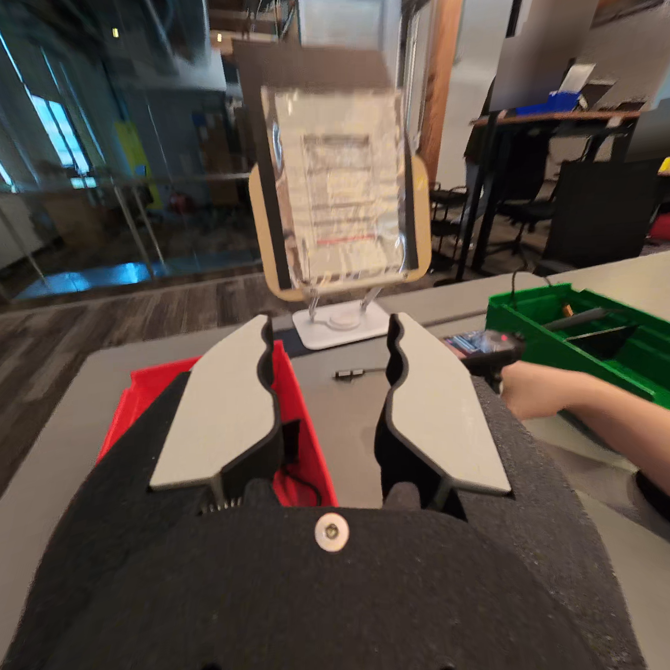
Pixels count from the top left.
The scene depth at the red bin at column 290, row 391 is 39.2 centimeters.
The depth of the white stand at column 320, row 334 is 63.6 centimeters.
In this image, the surface at column 247, row 193 is behind the surface at column 287, row 94 by roughly 437.5 centimeters.
Going straight from the red bin at column 290, row 391 to the white stand at column 320, row 334 covers 25.8 centimeters.
The depth of the surface at column 45, row 403 is 149.0 centimeters.
The surface at column 83, row 464 is at a depth of 38.6 centimeters.
In camera coordinates, the surface at column 557, row 254 has a depth of 130.8 centimeters.
The surface at column 247, row 193 and the surface at column 45, row 403 sit about 433.9 centimeters from each other.
